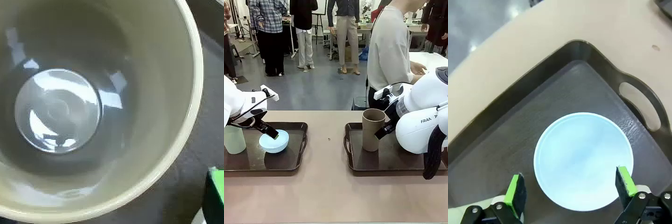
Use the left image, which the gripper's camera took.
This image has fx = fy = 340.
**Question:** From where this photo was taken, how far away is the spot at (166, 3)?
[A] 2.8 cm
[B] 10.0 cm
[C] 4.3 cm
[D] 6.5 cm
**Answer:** B

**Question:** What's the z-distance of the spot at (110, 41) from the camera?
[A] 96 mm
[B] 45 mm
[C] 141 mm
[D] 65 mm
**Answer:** C

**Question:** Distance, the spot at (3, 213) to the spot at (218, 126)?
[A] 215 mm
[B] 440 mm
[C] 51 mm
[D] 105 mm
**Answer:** A

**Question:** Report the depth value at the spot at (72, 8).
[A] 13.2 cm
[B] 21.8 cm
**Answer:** A

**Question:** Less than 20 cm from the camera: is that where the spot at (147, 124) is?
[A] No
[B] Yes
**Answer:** B

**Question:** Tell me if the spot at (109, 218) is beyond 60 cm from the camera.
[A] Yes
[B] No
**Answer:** B

